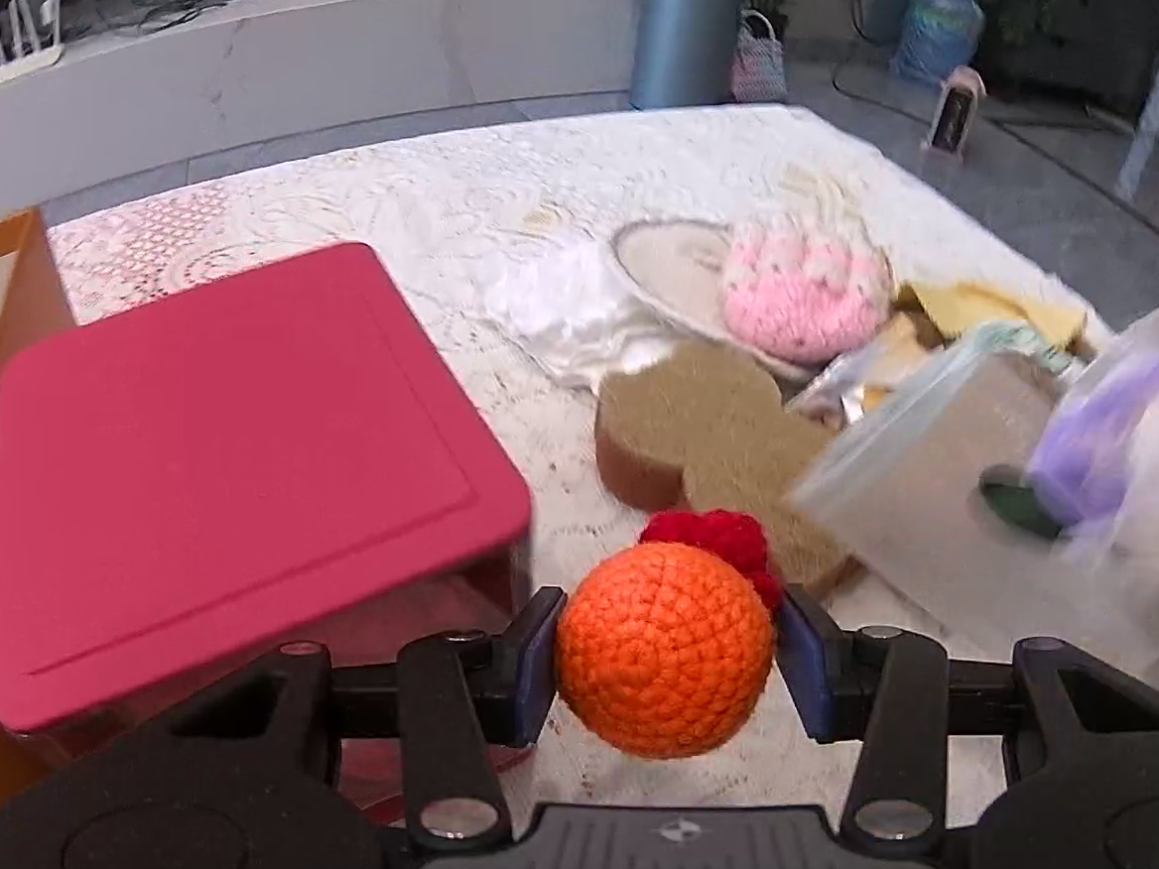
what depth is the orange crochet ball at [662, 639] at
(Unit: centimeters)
Approximately 12.1 centimeters.
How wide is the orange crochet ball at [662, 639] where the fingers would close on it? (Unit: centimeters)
About 3.8 centimeters across.
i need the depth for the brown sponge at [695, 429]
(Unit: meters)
Maybe 0.287 meters.
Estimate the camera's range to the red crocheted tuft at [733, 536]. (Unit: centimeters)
Around 14.7 centimeters.
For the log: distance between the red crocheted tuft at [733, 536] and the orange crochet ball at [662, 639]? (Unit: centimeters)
That's roughly 3.3 centimeters.
